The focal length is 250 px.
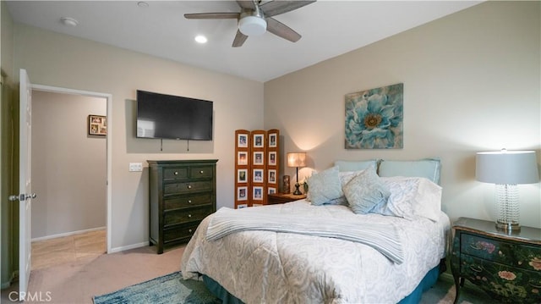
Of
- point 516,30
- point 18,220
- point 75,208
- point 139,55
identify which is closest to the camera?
point 516,30

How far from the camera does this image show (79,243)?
3707 millimetres

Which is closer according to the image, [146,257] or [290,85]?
[146,257]

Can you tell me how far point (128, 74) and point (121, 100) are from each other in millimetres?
376

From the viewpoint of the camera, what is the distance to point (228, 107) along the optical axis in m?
4.50

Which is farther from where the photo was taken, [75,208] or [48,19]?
[75,208]

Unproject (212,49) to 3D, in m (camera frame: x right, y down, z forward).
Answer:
(-0.79, -1.39, 3.45)

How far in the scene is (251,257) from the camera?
168 cm

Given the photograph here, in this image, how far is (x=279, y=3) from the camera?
2039 millimetres

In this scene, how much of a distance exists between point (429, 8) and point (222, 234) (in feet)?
9.45

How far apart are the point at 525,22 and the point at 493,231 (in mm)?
1824

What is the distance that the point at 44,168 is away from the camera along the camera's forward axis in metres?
3.92

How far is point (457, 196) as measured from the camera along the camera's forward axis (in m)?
2.54

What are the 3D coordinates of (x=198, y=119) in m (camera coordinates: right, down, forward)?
(-1.14, -0.51, 4.01)

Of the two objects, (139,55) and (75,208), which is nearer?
(139,55)

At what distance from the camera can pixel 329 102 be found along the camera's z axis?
3.79m

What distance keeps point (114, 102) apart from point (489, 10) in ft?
14.0

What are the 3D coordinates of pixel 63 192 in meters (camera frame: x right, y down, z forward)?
(-3.33, 0.65, 4.09)

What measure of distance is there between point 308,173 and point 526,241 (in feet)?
8.48

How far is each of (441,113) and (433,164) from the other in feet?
1.82

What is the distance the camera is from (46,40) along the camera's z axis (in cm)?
291

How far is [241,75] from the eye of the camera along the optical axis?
15.0ft

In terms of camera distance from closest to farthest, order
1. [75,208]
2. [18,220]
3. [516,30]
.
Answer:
[516,30]
[18,220]
[75,208]
